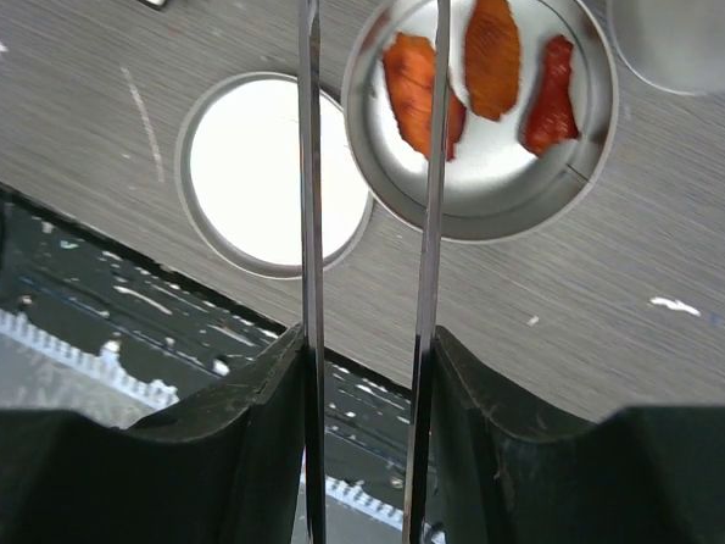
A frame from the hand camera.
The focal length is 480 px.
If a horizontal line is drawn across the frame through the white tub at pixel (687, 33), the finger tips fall below it.
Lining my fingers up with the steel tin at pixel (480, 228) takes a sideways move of 6.8 cm to the right.
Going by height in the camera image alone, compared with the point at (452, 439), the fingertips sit higher.
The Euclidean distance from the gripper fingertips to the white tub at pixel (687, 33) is 17.1 cm.
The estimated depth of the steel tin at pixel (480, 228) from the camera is 30.1 cm.
